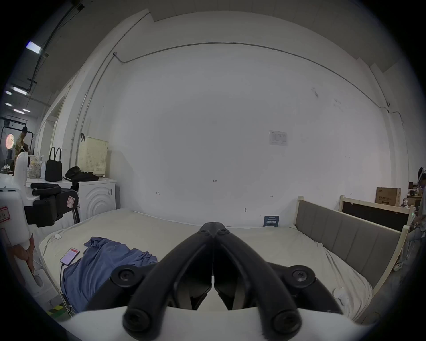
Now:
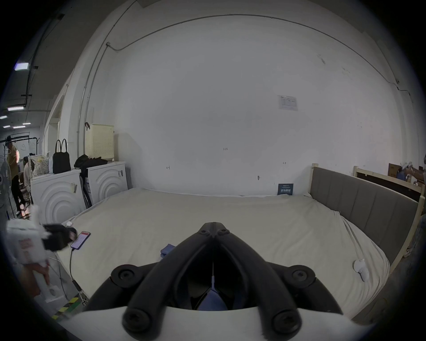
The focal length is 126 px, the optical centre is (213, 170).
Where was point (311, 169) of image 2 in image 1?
[297, 202]
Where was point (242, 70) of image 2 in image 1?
[238, 104]
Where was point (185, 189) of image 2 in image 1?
[172, 216]
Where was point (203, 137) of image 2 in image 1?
[194, 167]
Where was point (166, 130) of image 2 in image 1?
[159, 156]
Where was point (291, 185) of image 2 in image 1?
[277, 217]
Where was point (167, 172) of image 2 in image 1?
[156, 197]
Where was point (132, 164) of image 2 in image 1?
[122, 184]
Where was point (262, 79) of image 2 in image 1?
[256, 114]
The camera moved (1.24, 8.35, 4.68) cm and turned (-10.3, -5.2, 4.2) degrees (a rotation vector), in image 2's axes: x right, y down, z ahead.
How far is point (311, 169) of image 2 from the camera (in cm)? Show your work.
In image 1: (297, 202)
Lens distortion: too large to triangulate
Estimated depth ≈ 107.6 cm
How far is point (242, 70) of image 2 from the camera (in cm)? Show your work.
In image 1: (238, 104)
Lens distortion: too large to triangulate
Estimated depth ≈ 107.3 cm
